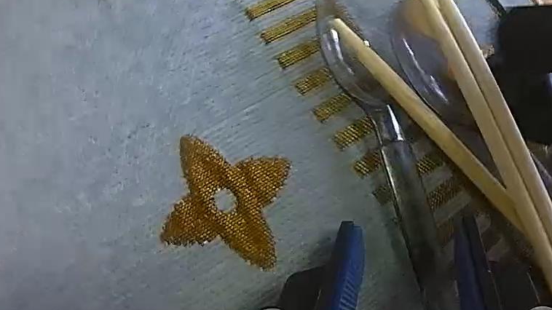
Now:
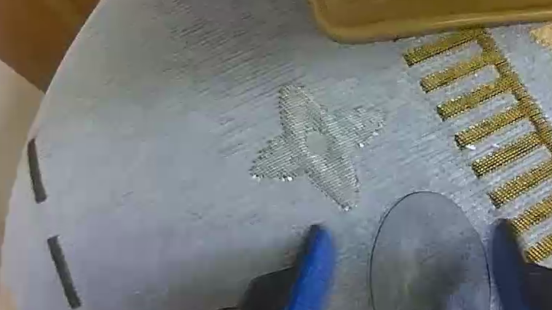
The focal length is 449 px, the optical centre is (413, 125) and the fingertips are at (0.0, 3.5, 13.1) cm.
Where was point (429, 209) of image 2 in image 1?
[177, 2]
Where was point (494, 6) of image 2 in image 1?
out of view
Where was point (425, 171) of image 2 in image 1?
out of view
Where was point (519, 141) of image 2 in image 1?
out of view
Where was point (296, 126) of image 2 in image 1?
out of view
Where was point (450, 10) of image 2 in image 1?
out of view
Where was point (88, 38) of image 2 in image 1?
out of view
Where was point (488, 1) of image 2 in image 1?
out of view
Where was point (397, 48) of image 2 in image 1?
out of view
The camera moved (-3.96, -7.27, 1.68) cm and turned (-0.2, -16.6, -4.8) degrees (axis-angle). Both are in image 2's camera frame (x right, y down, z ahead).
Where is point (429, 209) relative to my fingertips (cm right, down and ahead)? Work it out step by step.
Same point in image 1: (177, 2)
Lens distortion: too large to triangulate
Depth ~ 13.4 cm
Right of the camera = (x - centre x) * depth / focal length = (429 - 413) * 13.4 / 449 = 0.5 cm
Down from the camera = (y - centre y) * depth / focal length = (209 - 125) * 13.4 / 449 = 2.5 cm
Offset = (right, down, depth) - fingertips = (0.5, 2.5, 13.4) - (0.0, 3.5, 13.1) = (0.5, -1.0, 0.3) cm
If I closed now, would that point be between the fingertips? maybe
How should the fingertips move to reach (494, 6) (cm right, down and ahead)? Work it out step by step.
Same point in image 1: out of view, so can't triangulate
Depth ~ 14.8 cm
Right of the camera ~ 2.8 cm
Down from the camera ~ -4.0 cm
Offset = (right, down, depth) - fingertips = (2.8, -4.0, 14.8) - (0.0, 3.5, 13.1) = (2.8, -7.5, 1.7) cm
If I closed now, would that point be between the fingertips? no
